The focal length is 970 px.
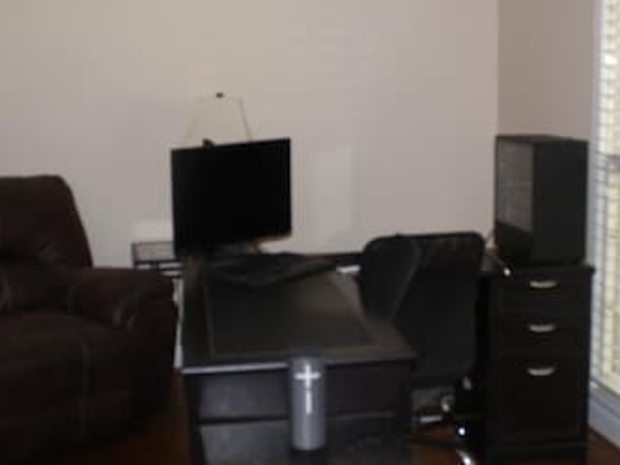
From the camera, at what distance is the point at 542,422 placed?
371 centimetres

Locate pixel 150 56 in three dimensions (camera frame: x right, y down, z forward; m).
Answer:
(-0.75, -0.83, 4.57)

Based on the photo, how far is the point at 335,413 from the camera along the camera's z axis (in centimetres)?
259

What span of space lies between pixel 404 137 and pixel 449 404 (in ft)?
4.99

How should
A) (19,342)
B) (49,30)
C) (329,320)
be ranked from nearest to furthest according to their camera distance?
(329,320) < (19,342) < (49,30)

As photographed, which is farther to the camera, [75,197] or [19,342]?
[75,197]

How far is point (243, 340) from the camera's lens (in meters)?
2.62

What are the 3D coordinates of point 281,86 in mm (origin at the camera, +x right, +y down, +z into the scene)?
(-140, -703, 4673)

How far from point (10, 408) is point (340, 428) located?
60.0 inches

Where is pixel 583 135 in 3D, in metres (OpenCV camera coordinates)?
(1.11, -0.39, 3.94)

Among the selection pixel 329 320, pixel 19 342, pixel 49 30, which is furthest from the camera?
pixel 49 30

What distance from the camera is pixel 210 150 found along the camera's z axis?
3690 millimetres

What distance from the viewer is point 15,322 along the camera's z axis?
3.96 metres

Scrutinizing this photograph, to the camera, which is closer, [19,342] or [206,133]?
[19,342]

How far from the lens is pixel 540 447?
3.71m

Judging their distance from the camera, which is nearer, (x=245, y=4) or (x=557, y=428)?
(x=557, y=428)

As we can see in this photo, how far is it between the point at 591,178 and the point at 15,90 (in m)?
2.60

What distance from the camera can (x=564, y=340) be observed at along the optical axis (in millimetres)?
3708

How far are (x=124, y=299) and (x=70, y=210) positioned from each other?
0.70 metres

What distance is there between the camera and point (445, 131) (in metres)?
4.83

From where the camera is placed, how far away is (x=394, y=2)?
469cm

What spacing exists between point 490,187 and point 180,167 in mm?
1913

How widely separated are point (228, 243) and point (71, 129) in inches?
48.2
